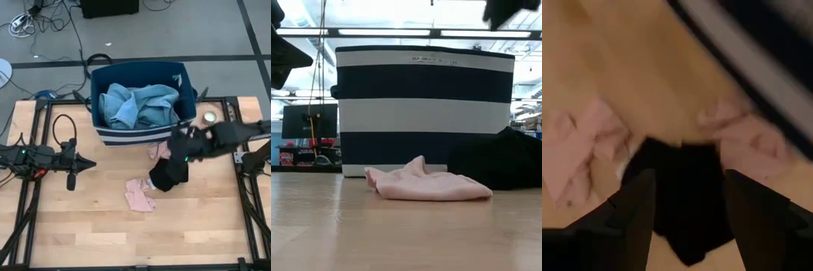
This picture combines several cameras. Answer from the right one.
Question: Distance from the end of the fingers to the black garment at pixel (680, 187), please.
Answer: ~23.8 cm

